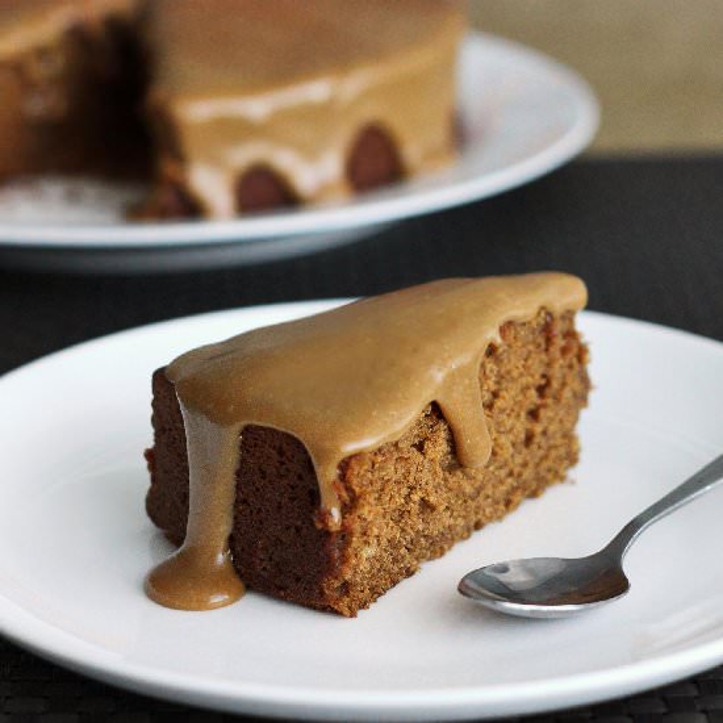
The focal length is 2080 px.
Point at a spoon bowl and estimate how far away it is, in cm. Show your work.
Position in the image: (546, 585)
Edge pixels: (459, 590), (627, 580)
Apparent size = sqrt((627 - 459)^2 + (590 - 580)^2) = 168 px
Physical size: about 3.7 cm
Depth = focal length * physical size / apparent size = 2080 * 3.7 / 168 = 45.8 cm
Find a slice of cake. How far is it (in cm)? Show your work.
Position in the image: (363, 439)
Edge pixels: (162, 526), (580, 341)
Apparent size = sqrt((580 - 162)^2 + (526 - 341)^2) = 457 px
Physical size: about 10.4 cm
Depth = focal length * physical size / apparent size = 2080 * 10.4 / 457 = 47.3 cm
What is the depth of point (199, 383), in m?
0.47
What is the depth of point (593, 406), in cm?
55.6
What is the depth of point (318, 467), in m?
0.45
